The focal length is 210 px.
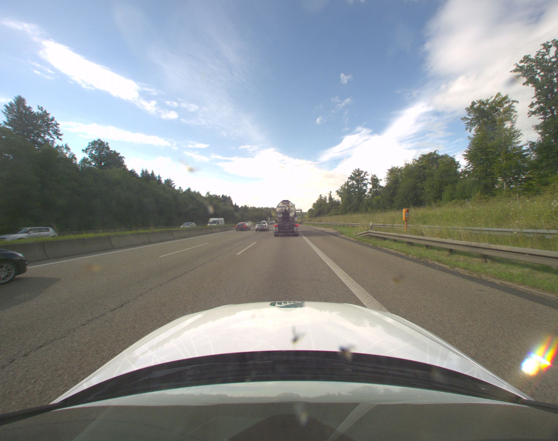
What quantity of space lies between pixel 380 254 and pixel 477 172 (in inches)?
2337

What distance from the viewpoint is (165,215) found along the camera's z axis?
57.1 metres

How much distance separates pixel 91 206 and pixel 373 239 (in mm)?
41270

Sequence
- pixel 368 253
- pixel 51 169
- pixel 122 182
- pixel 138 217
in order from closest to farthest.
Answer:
pixel 368 253 < pixel 51 169 < pixel 122 182 < pixel 138 217

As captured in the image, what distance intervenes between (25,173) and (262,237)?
100 ft

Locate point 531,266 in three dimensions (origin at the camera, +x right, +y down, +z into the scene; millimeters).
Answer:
(6211, 1124, 5121)

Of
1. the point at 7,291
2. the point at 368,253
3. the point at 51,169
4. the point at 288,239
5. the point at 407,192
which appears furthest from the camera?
the point at 407,192

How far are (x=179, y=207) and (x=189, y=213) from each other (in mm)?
4081

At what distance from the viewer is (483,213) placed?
42.2 ft

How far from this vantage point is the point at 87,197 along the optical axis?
123ft

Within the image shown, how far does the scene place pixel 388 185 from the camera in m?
72.1

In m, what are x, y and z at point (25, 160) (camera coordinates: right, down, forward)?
(-31.46, -7.34, 27.52)

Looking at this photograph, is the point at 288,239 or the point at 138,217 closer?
the point at 288,239

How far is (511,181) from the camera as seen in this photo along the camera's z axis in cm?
4383

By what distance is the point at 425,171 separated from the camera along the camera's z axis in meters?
60.0

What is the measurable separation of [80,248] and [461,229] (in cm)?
1961

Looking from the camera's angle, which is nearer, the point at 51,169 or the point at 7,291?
the point at 7,291

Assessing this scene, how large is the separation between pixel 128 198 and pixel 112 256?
4038 cm

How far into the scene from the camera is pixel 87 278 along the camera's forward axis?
6.20m

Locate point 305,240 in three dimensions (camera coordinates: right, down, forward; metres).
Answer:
(2.02, 1.50, 16.41)

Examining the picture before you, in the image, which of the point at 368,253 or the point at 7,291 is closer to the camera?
the point at 7,291

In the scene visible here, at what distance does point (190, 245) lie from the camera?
47.4ft

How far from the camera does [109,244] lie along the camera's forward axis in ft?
43.7
